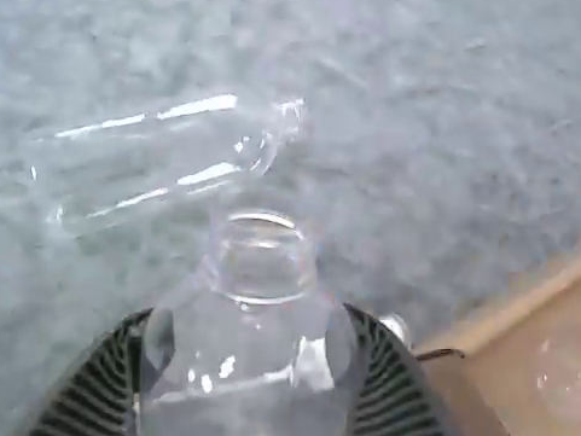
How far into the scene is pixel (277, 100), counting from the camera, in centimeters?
26.1 cm.

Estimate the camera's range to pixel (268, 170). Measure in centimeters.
24.8 cm.

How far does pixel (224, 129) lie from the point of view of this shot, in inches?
9.8 in.

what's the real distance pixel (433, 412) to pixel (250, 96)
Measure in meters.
0.193 m.

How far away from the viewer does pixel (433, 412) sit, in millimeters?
95 mm.

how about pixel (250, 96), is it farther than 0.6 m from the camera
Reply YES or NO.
NO.

